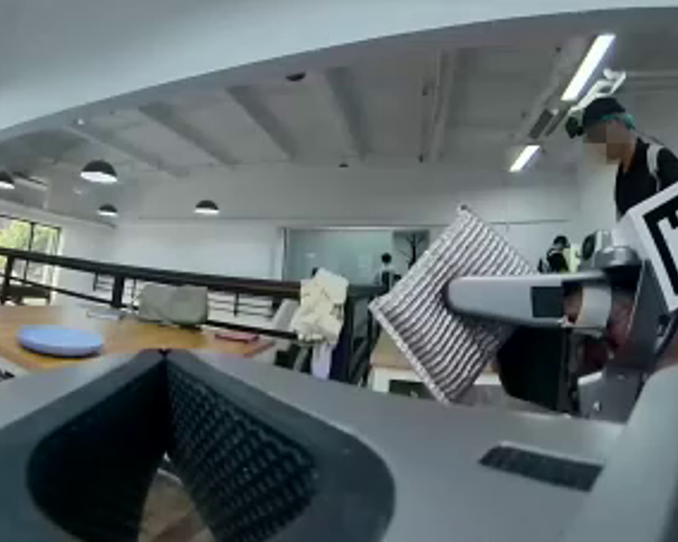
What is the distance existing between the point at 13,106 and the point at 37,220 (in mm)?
3077

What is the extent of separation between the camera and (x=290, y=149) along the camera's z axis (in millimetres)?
6067

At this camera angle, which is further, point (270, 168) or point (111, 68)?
point (270, 168)

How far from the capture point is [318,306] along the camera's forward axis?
159.6 centimetres

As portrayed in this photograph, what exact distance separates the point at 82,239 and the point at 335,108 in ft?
16.163

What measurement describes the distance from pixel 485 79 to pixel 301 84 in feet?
7.777

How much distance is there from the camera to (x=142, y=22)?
183.7 centimetres

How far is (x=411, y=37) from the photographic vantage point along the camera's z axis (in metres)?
1.590

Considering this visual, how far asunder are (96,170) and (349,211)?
166.50 inches

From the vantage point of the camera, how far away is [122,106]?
6.571 feet

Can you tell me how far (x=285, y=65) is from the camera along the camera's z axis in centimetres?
174.5

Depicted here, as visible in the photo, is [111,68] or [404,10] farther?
[111,68]

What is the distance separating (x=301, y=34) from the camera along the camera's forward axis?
5.425ft

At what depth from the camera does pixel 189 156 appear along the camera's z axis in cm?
585.4

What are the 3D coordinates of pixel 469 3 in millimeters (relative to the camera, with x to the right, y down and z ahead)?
(731, -1174, 1522)

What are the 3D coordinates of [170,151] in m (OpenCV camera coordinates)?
(-2.843, -2.053, 5.586)

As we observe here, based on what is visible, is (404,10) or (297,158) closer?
(404,10)
